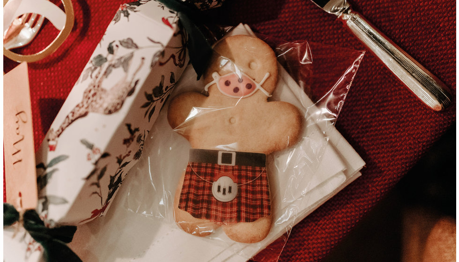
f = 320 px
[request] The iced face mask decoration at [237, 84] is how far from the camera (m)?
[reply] 0.209
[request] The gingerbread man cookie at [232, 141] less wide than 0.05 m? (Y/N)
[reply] N
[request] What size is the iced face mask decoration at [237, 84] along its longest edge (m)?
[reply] 0.043
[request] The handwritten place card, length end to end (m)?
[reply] 0.079
